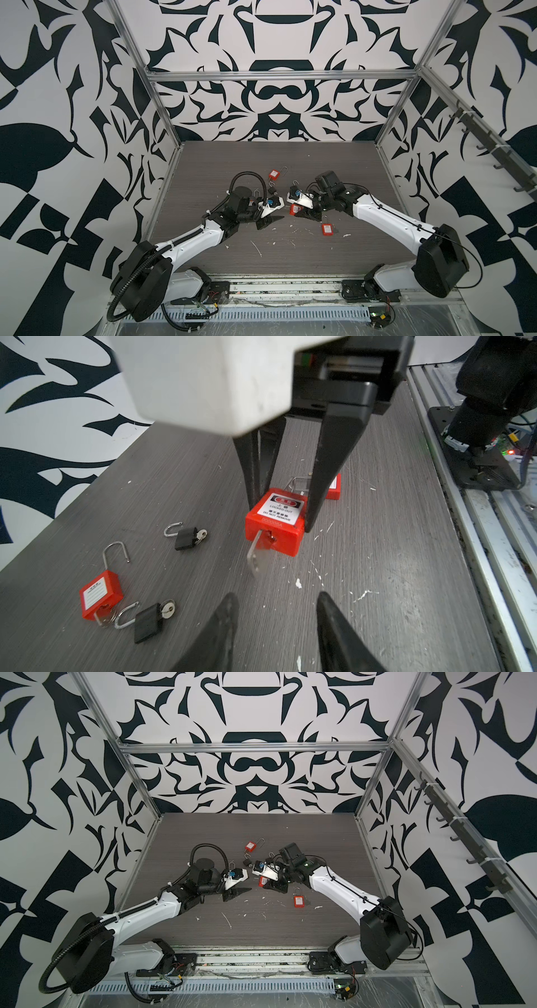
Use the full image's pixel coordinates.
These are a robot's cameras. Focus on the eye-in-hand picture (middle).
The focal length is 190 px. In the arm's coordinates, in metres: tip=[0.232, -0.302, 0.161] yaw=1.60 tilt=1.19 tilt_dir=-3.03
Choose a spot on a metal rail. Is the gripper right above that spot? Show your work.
Metal rail: at (479, 516)
Going straight down, the gripper lands at: (300, 640)
Error right in the picture ≈ 0.253 m
Error up in the picture ≈ 0.122 m
Picture right, in the arm's axes = (cos(yaw), sin(yaw)) = (cos(1.60), sin(1.60)) = (-0.029, 1.000)
Picture up, in the arm's axes = (-sin(yaw), cos(yaw)) = (-1.000, -0.029)
Move = error right × picture right + error up × picture up = 0.253 × (-0.029, 1.000) + 0.122 × (-1.000, -0.029) = (-0.129, 0.249) m
New position = tip + move = (0.232, -0.302) + (-0.129, 0.249) = (0.103, -0.053) m
Length of the move = √((-0.129)² + 0.249²) = 0.280 m
Lined up (within 0.02 m)? 0.280 ≥ 0.02, so no
